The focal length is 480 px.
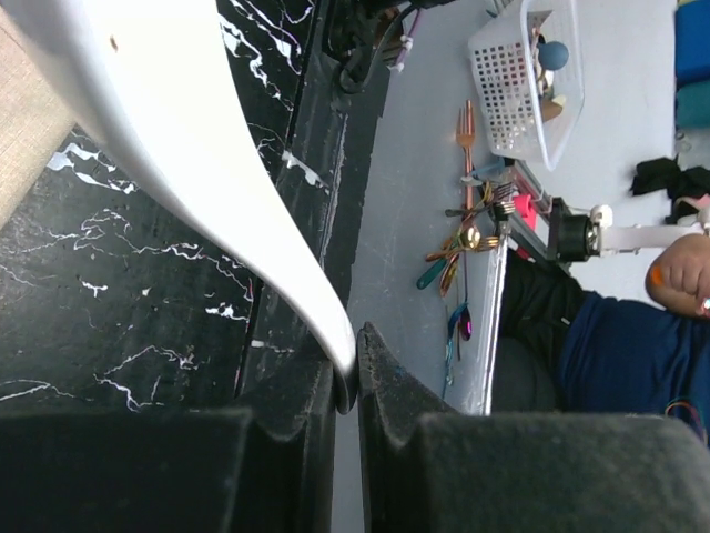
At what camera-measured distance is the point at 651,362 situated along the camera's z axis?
97.2 centimetres

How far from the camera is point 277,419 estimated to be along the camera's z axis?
0.074 meters

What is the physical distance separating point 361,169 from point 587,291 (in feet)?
2.708

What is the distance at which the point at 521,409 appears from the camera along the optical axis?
0.940 meters

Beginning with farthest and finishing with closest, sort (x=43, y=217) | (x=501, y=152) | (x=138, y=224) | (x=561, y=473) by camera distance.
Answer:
(x=501, y=152)
(x=138, y=224)
(x=43, y=217)
(x=561, y=473)

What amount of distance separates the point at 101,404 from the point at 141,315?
0.062m

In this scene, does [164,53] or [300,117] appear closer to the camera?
[164,53]

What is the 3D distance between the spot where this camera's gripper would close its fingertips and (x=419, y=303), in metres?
0.499

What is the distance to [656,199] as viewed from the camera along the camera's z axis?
6.762 ft

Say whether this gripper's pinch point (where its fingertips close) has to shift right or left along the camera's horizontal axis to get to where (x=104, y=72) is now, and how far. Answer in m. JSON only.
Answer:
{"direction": "left", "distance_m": 0.023}

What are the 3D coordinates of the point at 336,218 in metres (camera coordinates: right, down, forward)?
(-0.019, -0.050, 0.498)

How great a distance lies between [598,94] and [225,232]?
2.459 meters

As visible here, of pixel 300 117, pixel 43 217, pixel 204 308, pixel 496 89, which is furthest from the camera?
pixel 496 89

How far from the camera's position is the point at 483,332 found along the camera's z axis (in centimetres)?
80.4

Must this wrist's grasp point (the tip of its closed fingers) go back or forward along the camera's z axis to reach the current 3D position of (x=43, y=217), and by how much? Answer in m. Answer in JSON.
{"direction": "forward", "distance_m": 0.131}

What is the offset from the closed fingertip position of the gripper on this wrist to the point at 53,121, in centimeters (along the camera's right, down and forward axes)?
(-16.2, -9.9, 11.2)

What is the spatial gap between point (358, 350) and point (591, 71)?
2.447 m

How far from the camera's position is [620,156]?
2112 millimetres

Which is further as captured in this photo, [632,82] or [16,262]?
[632,82]

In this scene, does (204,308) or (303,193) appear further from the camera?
(303,193)

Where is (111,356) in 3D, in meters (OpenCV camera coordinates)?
(-0.160, 0.059, 0.313)

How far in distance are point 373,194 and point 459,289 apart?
258 millimetres

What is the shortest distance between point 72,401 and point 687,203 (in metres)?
2.327

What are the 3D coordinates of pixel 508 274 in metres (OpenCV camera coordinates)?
(0.341, 0.019, 1.064)

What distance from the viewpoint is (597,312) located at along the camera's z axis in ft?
3.518

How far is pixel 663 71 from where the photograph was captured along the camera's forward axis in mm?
2079

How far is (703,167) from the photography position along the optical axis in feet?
6.712
